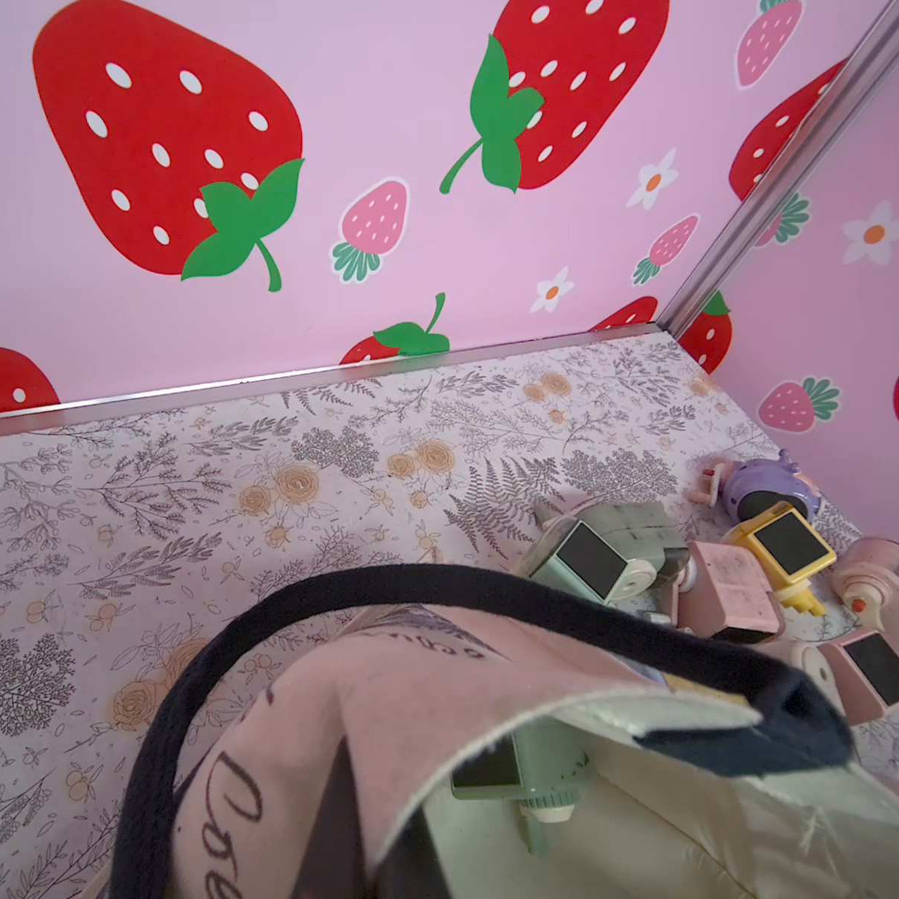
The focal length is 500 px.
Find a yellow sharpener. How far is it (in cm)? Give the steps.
Location: (780, 538)
Edges: (769, 580), (818, 535)
Size in pixels = sqrt((818 - 769)**2 + (580 - 535)**2) = 67 px
True size ~ 5.5 cm
Distance = focal length * true size / size in pixels = 500 * 5.5 / 67 = 41.0 cm
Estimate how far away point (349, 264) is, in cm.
46.8
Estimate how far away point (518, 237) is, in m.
0.525
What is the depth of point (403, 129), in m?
0.399
